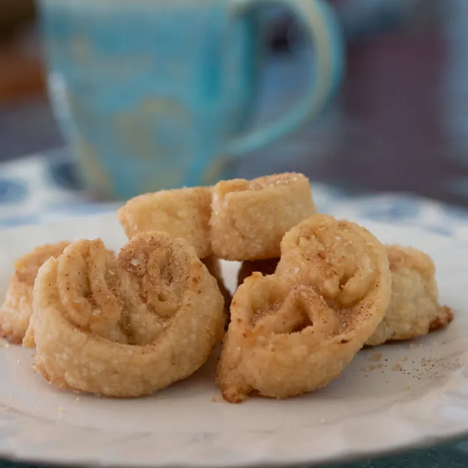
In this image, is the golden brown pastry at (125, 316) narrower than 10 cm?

Yes

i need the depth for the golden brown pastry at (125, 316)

Roughly 29.8 cm

